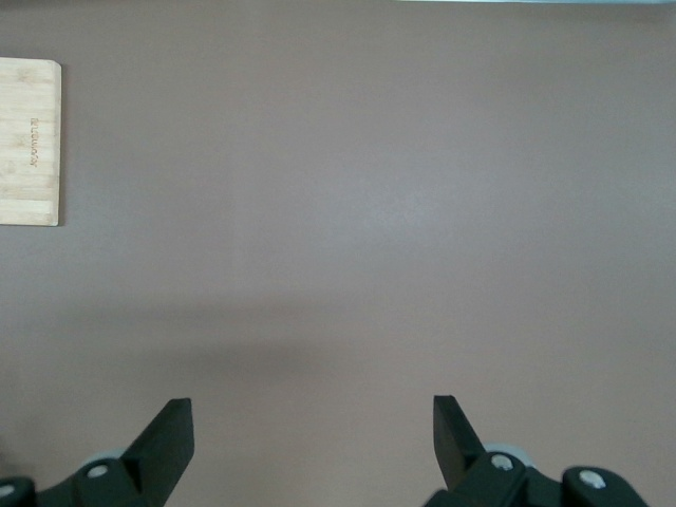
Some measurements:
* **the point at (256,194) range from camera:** 60.4 centimeters
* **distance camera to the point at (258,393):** 60.7 centimeters
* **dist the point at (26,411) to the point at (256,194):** 46.6 centimeters
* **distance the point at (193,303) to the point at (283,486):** 30.6 centimeters
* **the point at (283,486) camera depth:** 61.0 centimeters
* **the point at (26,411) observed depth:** 59.8 centimeters
